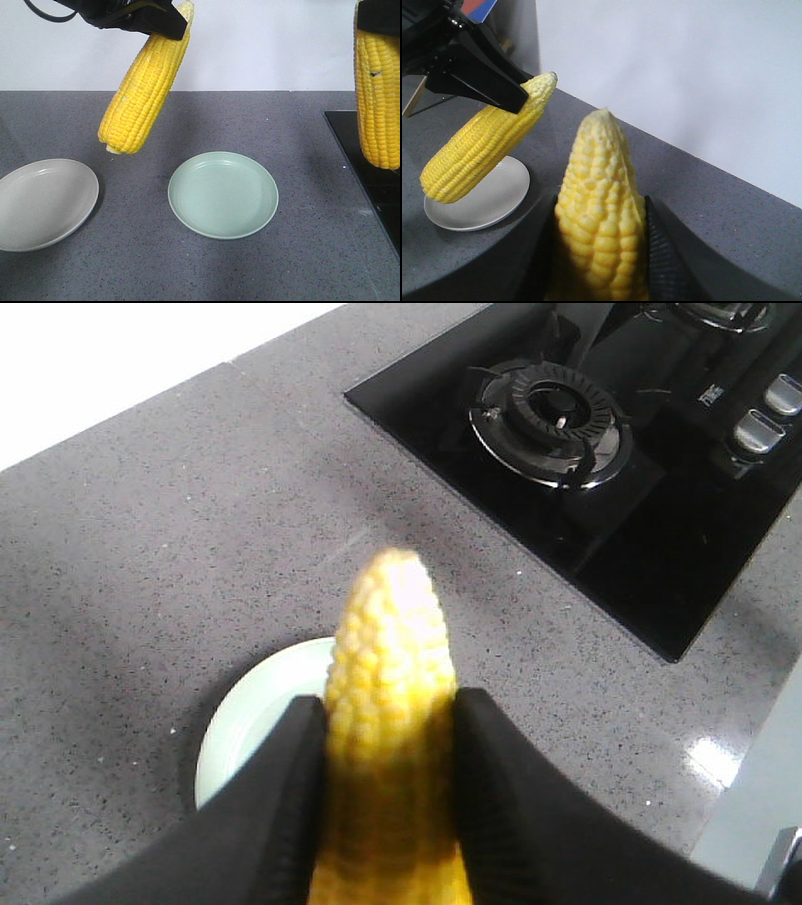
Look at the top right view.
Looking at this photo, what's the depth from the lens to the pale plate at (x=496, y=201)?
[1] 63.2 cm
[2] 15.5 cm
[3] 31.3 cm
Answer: 1
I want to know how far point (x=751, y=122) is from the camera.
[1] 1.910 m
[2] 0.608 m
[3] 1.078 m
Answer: 2
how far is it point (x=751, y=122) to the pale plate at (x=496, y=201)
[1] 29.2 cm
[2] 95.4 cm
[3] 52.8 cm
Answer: 3
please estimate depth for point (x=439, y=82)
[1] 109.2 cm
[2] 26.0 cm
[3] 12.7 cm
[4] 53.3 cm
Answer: 2
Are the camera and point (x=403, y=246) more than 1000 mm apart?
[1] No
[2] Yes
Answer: 1
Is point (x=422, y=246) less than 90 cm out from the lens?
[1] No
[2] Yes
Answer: 2
